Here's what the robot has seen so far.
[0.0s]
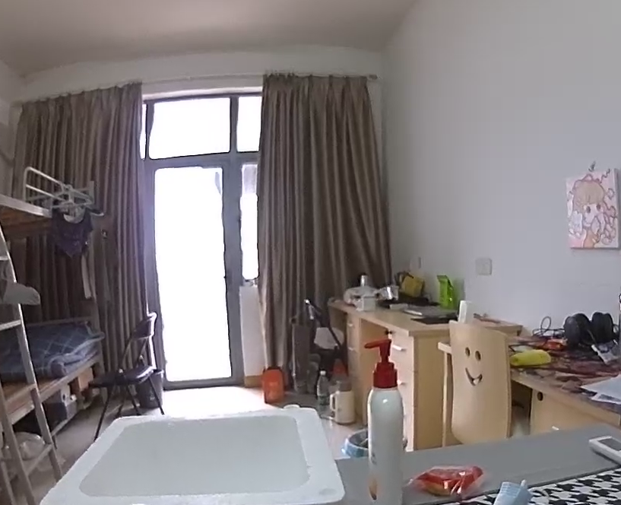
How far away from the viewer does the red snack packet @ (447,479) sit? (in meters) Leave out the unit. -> 0.50
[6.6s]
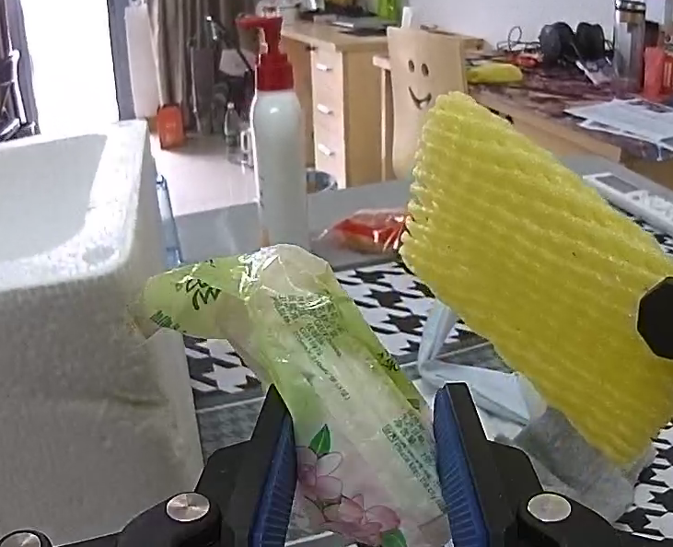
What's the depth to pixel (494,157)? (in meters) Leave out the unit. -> 0.15
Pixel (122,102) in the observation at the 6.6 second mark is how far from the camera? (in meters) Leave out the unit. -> 3.67
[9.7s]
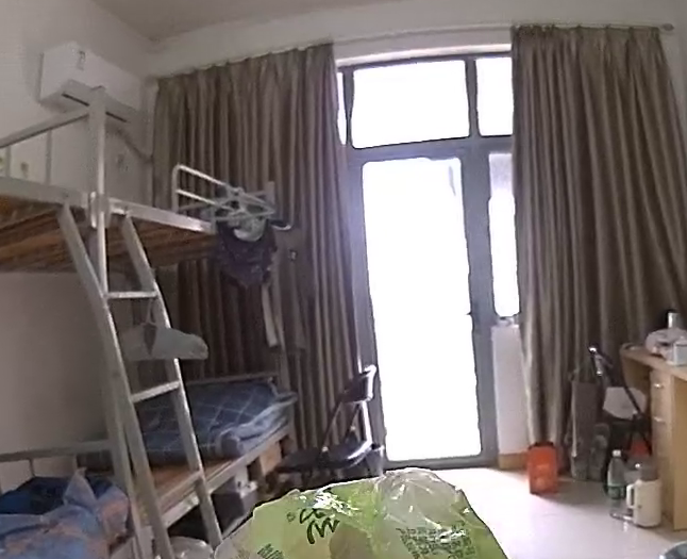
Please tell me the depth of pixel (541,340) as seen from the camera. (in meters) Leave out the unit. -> 3.69
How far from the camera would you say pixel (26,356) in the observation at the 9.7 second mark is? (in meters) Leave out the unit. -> 2.92
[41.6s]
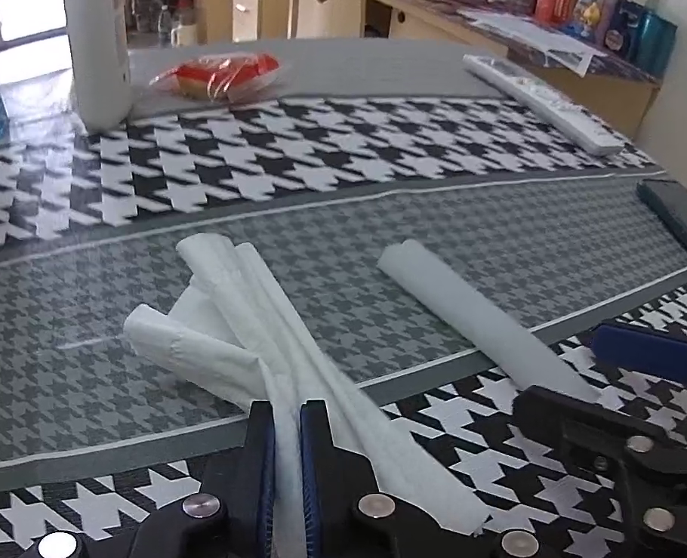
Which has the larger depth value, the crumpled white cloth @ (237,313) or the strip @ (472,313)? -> strip
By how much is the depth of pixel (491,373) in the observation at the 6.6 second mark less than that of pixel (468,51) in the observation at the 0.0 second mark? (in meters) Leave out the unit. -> 2.25
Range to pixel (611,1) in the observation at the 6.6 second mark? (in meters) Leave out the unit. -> 1.32
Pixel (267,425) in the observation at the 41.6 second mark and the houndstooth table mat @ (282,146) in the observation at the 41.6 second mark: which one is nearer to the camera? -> pixel (267,425) in the observation at the 41.6 second mark
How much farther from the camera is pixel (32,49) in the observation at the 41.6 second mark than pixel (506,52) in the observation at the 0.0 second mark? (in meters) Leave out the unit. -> 0.42
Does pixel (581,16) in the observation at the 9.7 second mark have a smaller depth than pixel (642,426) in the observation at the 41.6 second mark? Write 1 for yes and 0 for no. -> 0
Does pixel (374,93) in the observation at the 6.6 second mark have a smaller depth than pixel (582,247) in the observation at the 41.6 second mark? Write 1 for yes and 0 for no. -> 0
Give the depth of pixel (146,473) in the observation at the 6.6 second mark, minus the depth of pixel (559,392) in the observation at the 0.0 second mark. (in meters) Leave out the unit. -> -0.77
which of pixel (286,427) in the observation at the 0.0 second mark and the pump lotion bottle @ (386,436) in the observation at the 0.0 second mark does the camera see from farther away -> pump lotion bottle @ (386,436) in the observation at the 0.0 second mark
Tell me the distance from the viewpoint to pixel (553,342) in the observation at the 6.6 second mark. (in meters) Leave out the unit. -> 0.15
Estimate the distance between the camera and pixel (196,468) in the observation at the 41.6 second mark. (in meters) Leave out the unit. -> 0.13
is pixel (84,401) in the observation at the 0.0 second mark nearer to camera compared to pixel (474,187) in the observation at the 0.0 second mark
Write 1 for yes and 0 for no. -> 0
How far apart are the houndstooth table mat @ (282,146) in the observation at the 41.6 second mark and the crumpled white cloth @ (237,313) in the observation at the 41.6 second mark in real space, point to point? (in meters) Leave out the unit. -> 0.15
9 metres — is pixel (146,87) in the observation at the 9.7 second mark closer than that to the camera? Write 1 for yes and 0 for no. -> 1
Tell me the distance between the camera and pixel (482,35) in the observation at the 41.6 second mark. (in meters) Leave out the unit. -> 0.64
